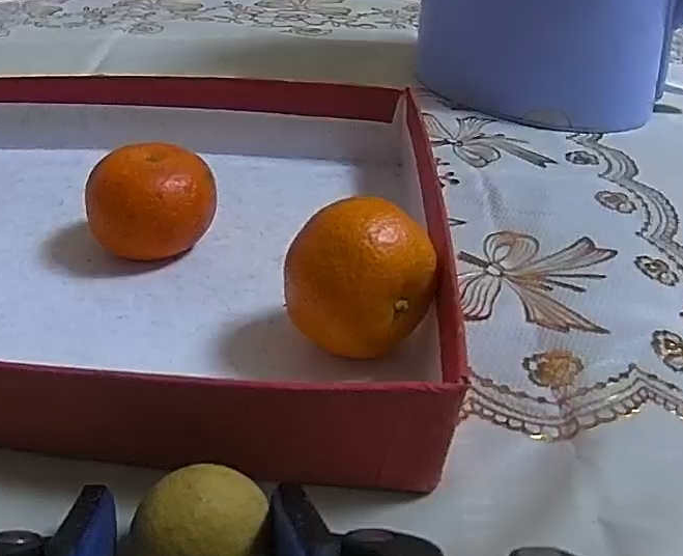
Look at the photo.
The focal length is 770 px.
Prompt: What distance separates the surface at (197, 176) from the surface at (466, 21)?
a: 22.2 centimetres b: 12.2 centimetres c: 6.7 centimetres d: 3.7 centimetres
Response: a

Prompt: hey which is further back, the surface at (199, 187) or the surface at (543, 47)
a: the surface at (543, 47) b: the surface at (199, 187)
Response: a

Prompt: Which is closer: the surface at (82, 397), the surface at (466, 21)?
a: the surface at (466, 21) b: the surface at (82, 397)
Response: b

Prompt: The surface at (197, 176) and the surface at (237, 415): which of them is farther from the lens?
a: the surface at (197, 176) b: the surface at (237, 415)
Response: a

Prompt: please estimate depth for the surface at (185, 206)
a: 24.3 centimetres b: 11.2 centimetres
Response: a

